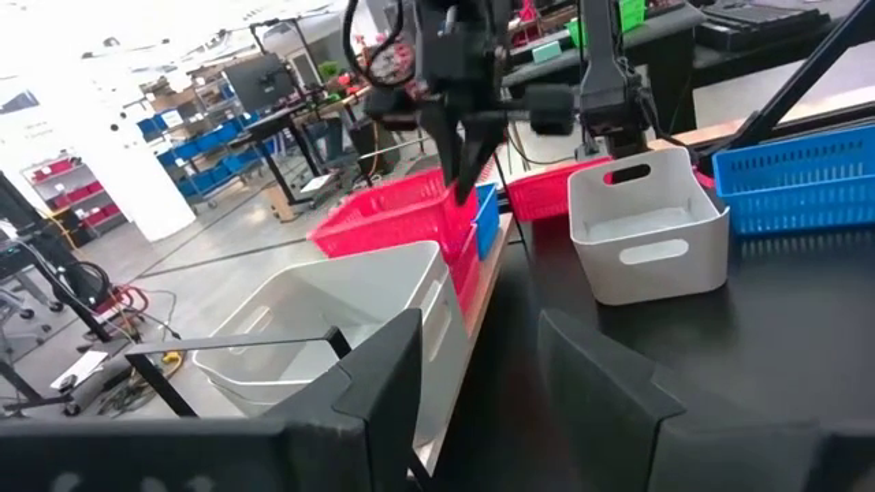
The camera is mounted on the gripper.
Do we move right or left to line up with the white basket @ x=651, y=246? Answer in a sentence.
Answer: For alignment with the white basket @ x=651, y=246, the direction of travel is right.
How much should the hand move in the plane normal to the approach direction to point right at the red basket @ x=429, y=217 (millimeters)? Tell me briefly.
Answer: The gripper should go 22 millimeters left and 60 millimeters down.
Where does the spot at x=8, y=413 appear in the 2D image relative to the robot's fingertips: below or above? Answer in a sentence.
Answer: The spot at x=8, y=413 appears below the robot's fingertips in the 2D image.
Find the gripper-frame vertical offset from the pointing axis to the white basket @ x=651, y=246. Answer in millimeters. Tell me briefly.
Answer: You'd move 79 millimeters down.
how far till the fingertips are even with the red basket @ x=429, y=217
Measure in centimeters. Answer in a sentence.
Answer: Along the tool axis, the red basket @ x=429, y=217 sits beyond the tool tip by 30.9 centimeters.
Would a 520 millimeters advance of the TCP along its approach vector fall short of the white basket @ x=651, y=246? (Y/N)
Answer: N
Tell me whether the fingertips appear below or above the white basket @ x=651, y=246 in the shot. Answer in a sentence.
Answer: The fingertips appear below the white basket @ x=651, y=246 in the shot.
